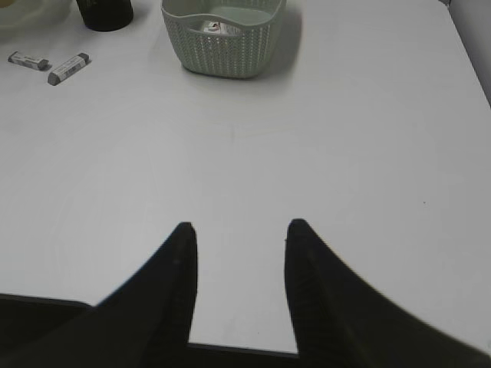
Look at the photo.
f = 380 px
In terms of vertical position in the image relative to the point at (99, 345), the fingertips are further up.
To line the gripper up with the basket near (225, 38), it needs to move 1.4 cm left.
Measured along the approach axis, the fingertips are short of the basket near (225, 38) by 37.8 cm.
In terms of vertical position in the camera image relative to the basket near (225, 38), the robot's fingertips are further down.
